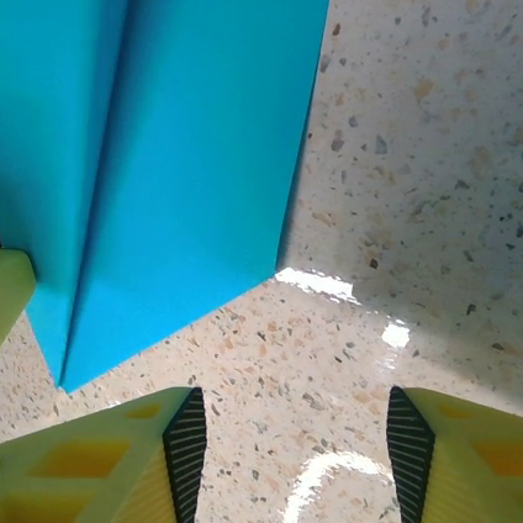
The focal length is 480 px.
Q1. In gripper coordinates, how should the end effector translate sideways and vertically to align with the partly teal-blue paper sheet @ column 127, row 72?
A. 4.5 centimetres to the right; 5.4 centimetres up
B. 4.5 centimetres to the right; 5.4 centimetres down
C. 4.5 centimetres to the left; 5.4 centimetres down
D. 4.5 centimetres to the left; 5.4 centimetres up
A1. D

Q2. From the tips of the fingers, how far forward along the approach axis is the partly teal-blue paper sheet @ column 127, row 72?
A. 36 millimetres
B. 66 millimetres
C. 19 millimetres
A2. B

